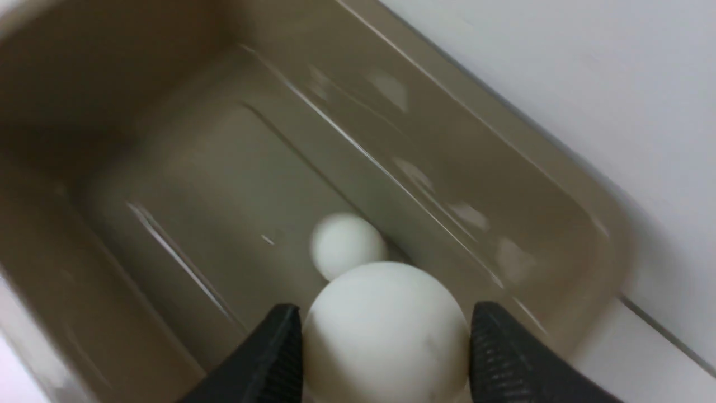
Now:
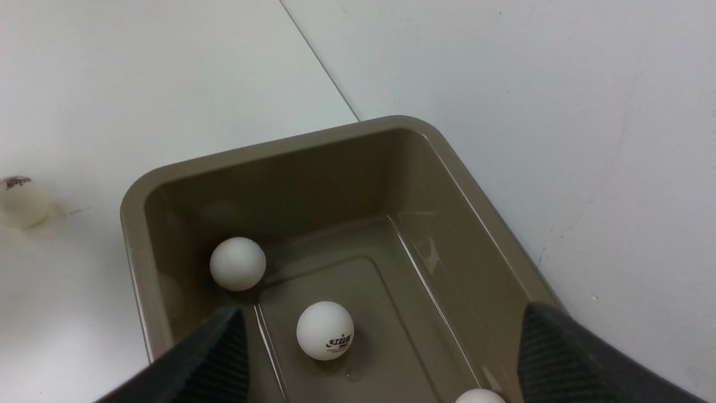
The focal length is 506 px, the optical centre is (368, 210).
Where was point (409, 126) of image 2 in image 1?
out of view
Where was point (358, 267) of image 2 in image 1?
[239, 122]
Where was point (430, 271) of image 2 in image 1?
[322, 95]
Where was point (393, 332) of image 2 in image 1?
[301, 177]
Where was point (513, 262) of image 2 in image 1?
[390, 34]
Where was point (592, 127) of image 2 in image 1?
out of view
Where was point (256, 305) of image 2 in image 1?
[132, 204]
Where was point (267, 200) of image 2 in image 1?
[83, 75]
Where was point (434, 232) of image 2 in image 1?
[303, 44]
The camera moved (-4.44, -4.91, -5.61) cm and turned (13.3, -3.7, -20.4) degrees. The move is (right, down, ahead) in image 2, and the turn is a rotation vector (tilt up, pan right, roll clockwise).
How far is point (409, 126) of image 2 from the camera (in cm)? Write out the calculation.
Match in image 1: out of view, so can't triangulate
Depth ≈ 37.2 cm
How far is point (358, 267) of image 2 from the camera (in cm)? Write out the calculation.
Match in image 1: (239, 122)
Lens distortion: small
With the camera's turn undone = (239, 122) rotated by (-13.3, 3.7, 20.4) degrees = (292, 206)
Shift in x = 292 − 358 = -66 px
Pixels from centre = 292 − 368 = -76 px
Depth = (focal length × move right − pixels from centre × move ahead) / shift = (506 × (-4.44) − (-76) × (-5.61)) / (-66) = (-2246.64 − 426.36) / (-66) = -2673 / (-66) = 40.5 cm
